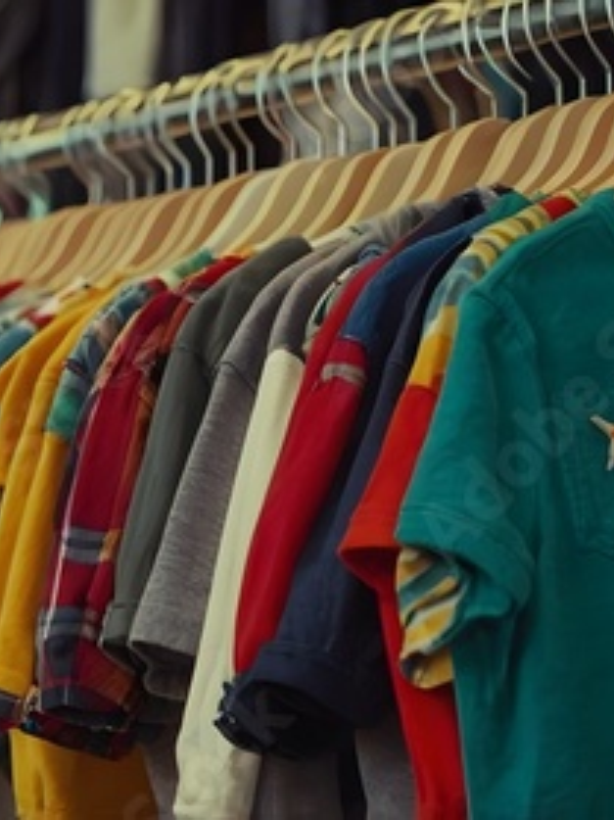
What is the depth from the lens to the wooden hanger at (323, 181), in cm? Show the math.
Edges: (320, 39), (336, 227)
Actual size parallel to the image plane ≈ 12.5 cm
Size in the image = √((336 − 320)² + (227 − 39)²) = 189 px
Focal length ≈ 3430 px
Depth = focal length × actual size / size in the image = 3430 × 12.5 / 189 = 226.9 cm
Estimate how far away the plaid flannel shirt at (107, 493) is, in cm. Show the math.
Edges: (187, 278), (71, 722)
Actual size parallel to the image plane ≈ 28.3 cm
Size in the image = √((187 − 71)² + (722 − 278)²) = 459 px
Depth = focal length × actual size / size in the image = 3430 × 28.3 / 459 = 211.5 cm
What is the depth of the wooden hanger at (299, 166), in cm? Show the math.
Edges: (299, 50), (261, 246)
Actual size parallel to the image plane ≈ 13.6 cm
Size in the image = √((299 − 261)² + (246 − 50)²) = 200 px
Depth = focal length × actual size / size in the image = 3430 × 13.6 / 200 = 233.2 cm
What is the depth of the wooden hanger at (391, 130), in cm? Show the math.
Edges: (366, 23), (364, 210)
Actual size parallel to the image plane ≈ 12.1 cm
Size in the image = √((366 − 364)² + (210 − 23)²) = 187 px
Depth = focal length × actual size / size in the image = 3430 × 12.1 / 187 = 221.9 cm
